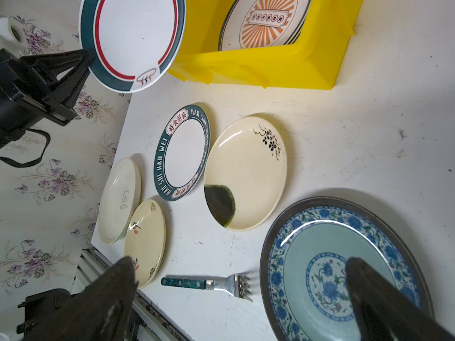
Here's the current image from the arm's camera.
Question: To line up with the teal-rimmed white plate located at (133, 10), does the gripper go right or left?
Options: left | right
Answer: left

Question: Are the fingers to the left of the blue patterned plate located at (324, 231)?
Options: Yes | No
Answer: Yes

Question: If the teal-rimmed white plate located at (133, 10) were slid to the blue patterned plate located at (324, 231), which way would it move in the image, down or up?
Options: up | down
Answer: down

